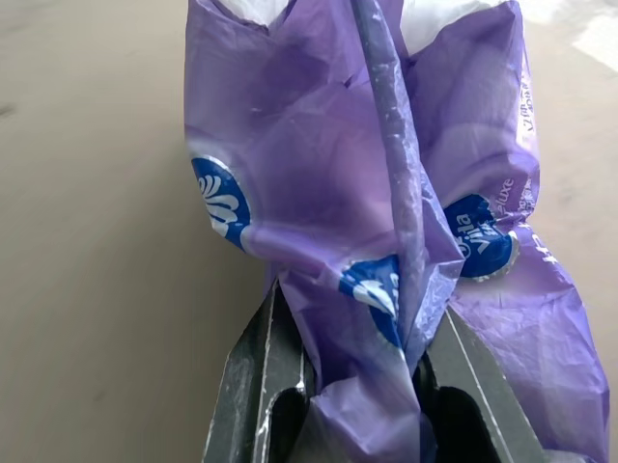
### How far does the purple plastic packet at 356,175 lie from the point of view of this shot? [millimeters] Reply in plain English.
The depth is 73 millimetres.

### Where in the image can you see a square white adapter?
I'd need a view that shows the square white adapter, and this one doesn't.

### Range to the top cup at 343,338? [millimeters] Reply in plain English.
I can't find the top cup in this picture.

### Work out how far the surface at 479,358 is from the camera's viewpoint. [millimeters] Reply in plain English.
The camera is 67 millimetres from the surface at 479,358.

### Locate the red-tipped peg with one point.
I don't see a red-tipped peg.

